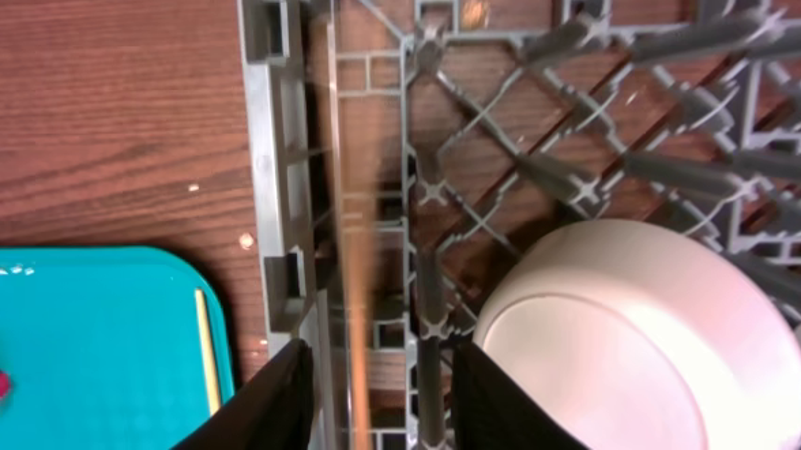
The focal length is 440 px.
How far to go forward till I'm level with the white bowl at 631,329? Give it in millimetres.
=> Approximately 41 millimetres
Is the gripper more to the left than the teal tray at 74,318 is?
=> Nope
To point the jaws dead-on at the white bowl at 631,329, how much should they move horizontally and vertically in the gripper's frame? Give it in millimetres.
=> 81 millimetres right / 25 millimetres down
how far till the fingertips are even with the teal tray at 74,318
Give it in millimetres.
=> Approximately 150 millimetres
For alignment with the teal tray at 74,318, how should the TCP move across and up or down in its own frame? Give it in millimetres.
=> 196 millimetres left / 112 millimetres down
